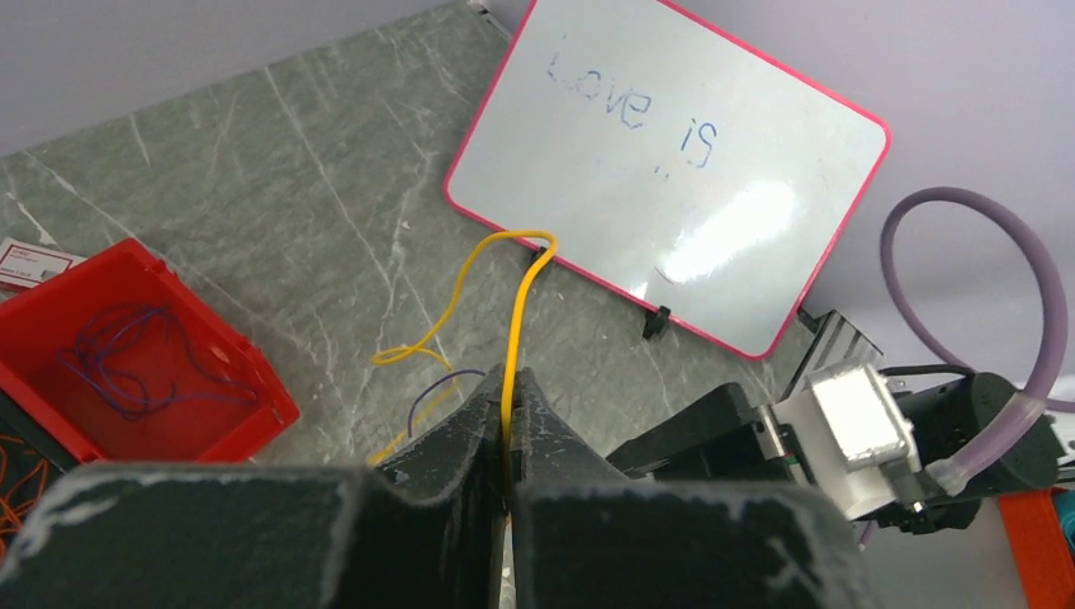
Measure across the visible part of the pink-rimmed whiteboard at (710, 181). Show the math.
Real size: about 41.3 cm
Edge pixels: (498, 73), (832, 244)
Apparent size = sqrt((832 - 498)^2 + (244 - 73)^2) = 375 px
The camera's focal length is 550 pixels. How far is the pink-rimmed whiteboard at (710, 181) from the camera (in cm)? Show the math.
Depth = focal length * real size / apparent size = 550 * 41.3 / 375 = 60.6 cm
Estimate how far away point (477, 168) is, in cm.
60.0
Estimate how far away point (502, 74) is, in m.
0.586
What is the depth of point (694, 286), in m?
0.618
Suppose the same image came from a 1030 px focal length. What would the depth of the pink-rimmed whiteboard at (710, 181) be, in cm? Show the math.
Depth = focal length * real size / apparent size = 1030 * 41.3 / 375 = 113.4 cm
